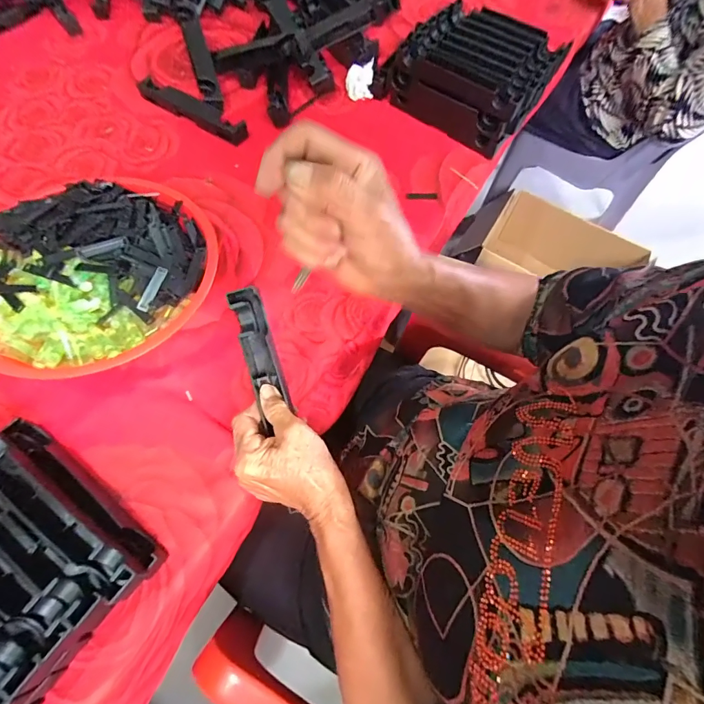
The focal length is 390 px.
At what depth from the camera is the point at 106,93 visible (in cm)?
62.7

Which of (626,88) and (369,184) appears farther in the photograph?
(626,88)

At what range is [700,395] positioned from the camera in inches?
7.56

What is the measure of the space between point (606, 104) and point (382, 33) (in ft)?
1.544

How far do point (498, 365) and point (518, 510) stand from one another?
25.4cm

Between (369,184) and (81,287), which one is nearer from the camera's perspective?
(369,184)

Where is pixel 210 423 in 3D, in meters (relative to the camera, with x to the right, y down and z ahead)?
(-0.146, 0.073, 0.399)

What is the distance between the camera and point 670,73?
654 millimetres

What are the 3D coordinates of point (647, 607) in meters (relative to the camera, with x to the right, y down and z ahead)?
(0.115, 0.100, 0.153)

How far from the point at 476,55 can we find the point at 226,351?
554 millimetres

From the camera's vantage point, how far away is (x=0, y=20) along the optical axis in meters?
0.709

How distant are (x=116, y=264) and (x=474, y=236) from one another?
103.0cm

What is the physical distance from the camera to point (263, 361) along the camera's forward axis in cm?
34.8

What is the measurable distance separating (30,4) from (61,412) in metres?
0.818

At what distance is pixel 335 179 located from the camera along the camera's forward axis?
0.207 m

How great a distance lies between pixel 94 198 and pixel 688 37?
94.0 centimetres

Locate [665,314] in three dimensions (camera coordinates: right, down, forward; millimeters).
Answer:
(184, -22, 229)

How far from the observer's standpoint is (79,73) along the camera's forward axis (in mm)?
647

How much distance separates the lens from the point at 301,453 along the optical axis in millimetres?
295

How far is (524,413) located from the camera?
0.883 feet

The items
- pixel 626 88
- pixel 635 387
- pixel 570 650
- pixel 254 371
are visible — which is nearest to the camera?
pixel 570 650

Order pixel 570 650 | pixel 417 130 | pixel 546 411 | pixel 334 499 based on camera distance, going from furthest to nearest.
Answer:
pixel 417 130, pixel 334 499, pixel 546 411, pixel 570 650

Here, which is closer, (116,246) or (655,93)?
(116,246)
